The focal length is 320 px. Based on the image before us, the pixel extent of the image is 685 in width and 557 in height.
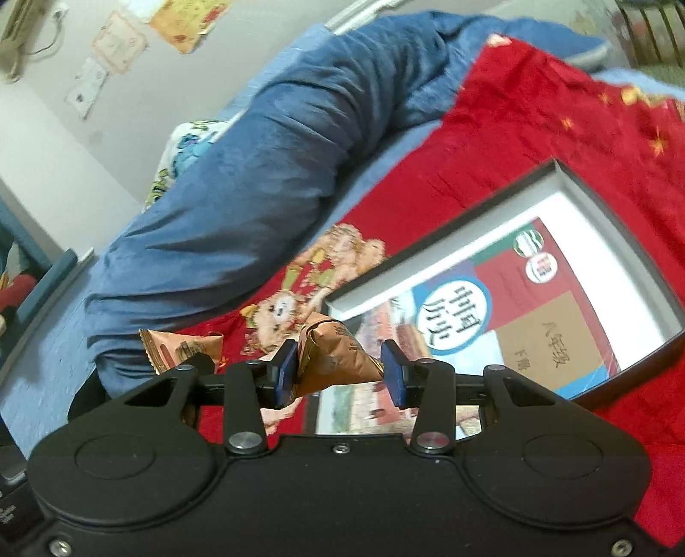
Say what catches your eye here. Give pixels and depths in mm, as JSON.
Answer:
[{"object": "colourful textbook", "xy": [492, 309], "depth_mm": 252}, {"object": "box", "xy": [578, 180], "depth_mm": 216}]

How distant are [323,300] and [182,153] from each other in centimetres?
72.5

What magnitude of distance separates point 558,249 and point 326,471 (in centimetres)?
27.1

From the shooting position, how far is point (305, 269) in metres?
0.557

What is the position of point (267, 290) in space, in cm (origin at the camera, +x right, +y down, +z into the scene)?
(-13.8, 4.0, 59.9)

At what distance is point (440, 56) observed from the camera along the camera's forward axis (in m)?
0.582

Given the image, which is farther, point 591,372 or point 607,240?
point 607,240

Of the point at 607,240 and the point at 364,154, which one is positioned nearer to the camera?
the point at 607,240

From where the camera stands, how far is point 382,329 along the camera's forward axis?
0.335 metres

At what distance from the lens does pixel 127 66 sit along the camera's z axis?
86.3 cm

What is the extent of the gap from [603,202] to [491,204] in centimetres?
12.1

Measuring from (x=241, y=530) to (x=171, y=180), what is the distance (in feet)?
4.011

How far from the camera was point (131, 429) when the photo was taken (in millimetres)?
51

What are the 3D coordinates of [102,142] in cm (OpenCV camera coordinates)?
(-106.6, -56.6, 105.1)

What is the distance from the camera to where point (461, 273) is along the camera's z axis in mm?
301

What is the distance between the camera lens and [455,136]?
48.6 cm

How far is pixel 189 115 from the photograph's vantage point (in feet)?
3.370

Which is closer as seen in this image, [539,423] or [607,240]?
[539,423]
